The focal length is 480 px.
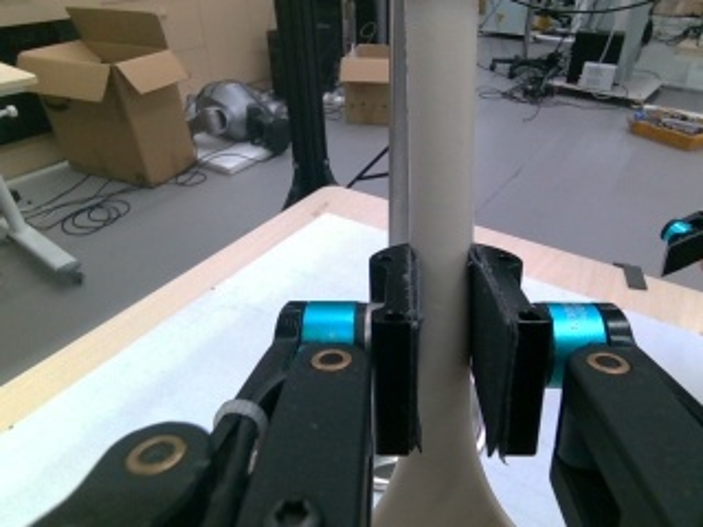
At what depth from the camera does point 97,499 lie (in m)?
0.051

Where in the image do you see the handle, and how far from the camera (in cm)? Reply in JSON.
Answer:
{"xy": [440, 220], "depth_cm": 9.6}

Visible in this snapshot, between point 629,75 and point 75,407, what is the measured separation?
3977mm

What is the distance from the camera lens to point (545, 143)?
2551 millimetres

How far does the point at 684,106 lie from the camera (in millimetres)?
3020

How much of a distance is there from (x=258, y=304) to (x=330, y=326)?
427 mm

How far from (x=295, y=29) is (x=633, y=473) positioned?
137.7cm

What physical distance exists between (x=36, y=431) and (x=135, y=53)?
2.097 meters

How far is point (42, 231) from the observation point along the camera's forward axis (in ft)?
6.267

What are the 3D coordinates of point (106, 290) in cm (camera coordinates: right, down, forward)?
(-77.4, 8.7, 158.9)

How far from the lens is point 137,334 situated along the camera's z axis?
48.6 centimetres

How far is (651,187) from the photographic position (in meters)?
2.088

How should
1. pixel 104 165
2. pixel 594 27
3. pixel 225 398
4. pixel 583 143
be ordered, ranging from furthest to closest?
pixel 594 27, pixel 583 143, pixel 104 165, pixel 225 398

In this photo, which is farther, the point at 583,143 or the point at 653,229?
the point at 583,143

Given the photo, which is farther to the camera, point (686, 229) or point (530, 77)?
point (530, 77)

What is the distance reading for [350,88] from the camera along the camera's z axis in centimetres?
273.0

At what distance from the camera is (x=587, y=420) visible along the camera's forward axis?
0.200ft

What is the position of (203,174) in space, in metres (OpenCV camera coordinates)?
(-0.682, -0.414, 2.284)
